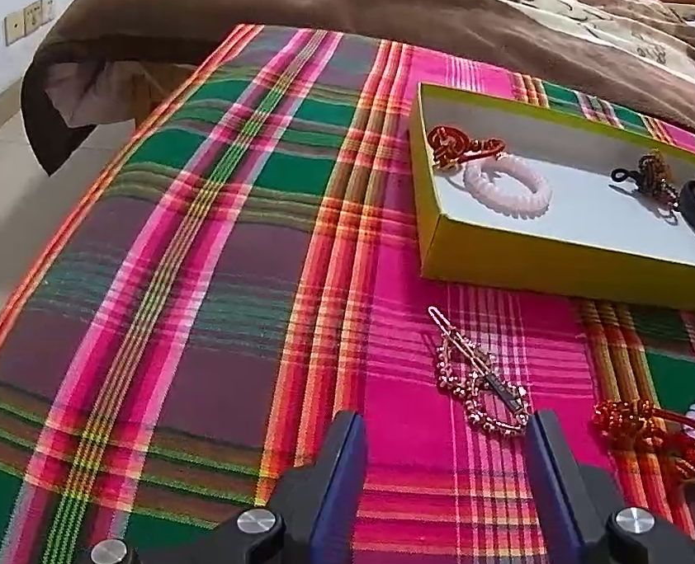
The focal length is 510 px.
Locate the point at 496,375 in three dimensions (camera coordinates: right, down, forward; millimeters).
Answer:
(57, 37, 189)

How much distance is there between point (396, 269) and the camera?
224mm

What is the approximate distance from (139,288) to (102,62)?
2.481 feet

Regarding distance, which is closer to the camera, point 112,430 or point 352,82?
point 112,430

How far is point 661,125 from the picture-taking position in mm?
434

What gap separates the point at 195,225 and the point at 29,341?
0.09 metres

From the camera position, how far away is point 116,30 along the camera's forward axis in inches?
26.22

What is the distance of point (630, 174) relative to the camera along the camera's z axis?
0.31 metres

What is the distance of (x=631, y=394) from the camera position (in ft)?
0.61

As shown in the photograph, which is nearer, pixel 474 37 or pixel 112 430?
pixel 112 430

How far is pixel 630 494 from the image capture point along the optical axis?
153 mm

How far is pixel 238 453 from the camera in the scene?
154mm

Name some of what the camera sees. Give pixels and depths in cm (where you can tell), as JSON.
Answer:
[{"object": "red knotted bracelet", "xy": [460, 145]}, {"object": "yellow-green tray", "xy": [621, 277], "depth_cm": 21.3}, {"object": "plaid cloth", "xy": [209, 293], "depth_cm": 20.0}, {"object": "pink coil bracelet", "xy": [508, 186]}, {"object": "beaded charm", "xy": [650, 171], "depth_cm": 29.8}]

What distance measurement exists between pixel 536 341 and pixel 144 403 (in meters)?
0.16

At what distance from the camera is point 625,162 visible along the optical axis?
1.068 feet

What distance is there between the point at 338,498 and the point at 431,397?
0.09 m

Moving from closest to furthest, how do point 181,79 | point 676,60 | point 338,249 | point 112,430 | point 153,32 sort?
point 112,430 → point 338,249 → point 153,32 → point 181,79 → point 676,60

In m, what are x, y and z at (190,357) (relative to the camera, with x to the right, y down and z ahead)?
(-0.058, 0.027, 0.177)
